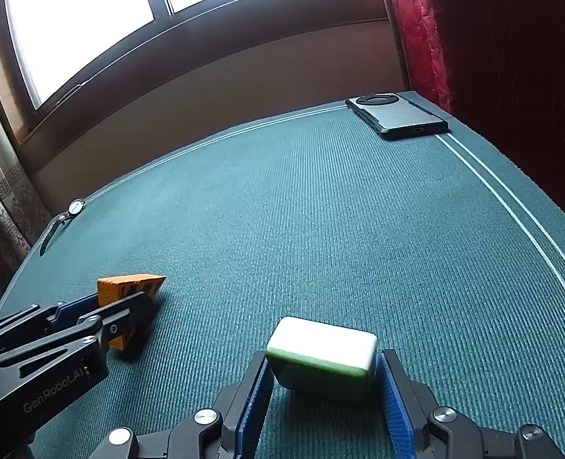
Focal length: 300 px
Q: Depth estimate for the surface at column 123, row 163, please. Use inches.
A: 27.1
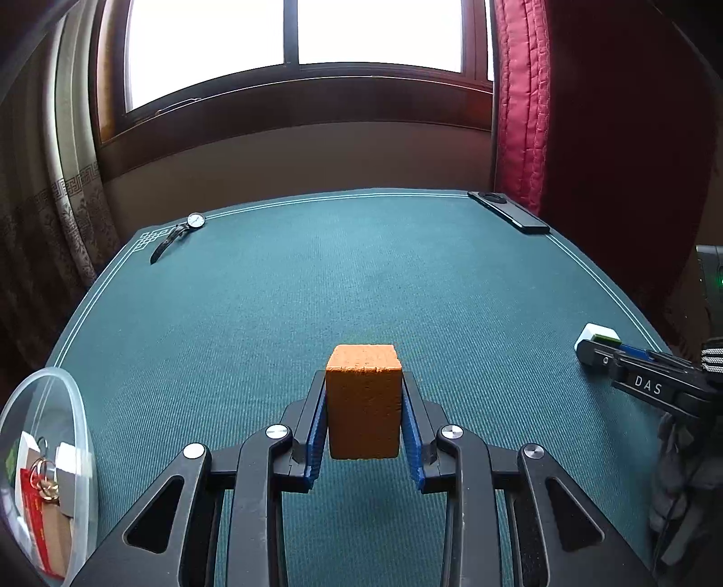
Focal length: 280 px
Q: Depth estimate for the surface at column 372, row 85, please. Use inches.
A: 19.0
